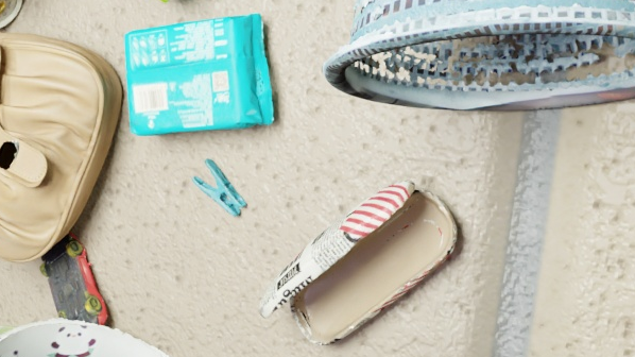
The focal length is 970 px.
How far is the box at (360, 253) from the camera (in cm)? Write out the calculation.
Edge pixels: (262, 316), (425, 190)
True size ≈ 15.7 cm
Size in pixels = √((425 − 262)² + (316 − 190)²) = 206 px
Distance from the camera = focal length × true size / size in pixels = 970 × 15.7 / 206 = 73.9 cm
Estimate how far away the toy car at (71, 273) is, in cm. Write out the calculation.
Edge pixels: (70, 233), (106, 324)
True size ≈ 9.4 cm
Size in pixels = √((106 − 70)² + (324 − 233)²) = 98 px
Distance from the camera = focal length × true size / size in pixels = 970 × 9.4 / 98 = 93.0 cm
